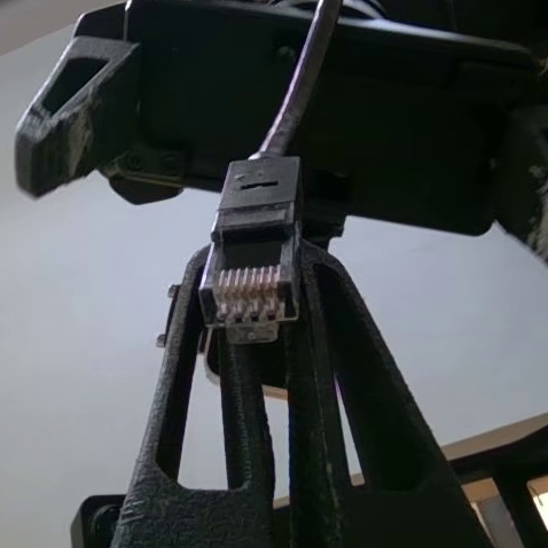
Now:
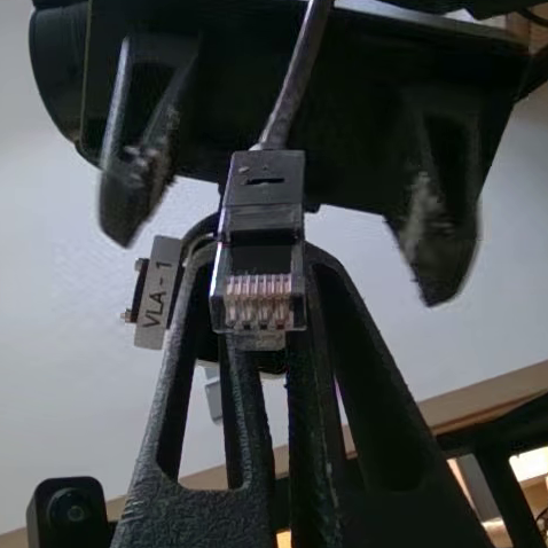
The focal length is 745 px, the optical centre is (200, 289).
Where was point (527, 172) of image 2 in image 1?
hidden
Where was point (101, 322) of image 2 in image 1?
[122, 366]
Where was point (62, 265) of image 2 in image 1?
[84, 309]
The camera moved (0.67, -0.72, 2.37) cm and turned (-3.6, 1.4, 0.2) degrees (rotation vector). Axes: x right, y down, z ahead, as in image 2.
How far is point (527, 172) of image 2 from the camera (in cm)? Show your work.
Match in image 1: hidden, so can't triangulate
Depth by eye ≈ 167.5 cm
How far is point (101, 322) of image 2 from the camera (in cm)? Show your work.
Match in image 1: (122, 366)
Lens distortion: small
With the camera's turn undone = (122, 366) rotated by (3.6, -1.4, -0.2) degrees = (104, 319)
Parallax in x = 104 − 101 = 3 px, too small to triangulate
Depth by eye ≈ 183.1 cm
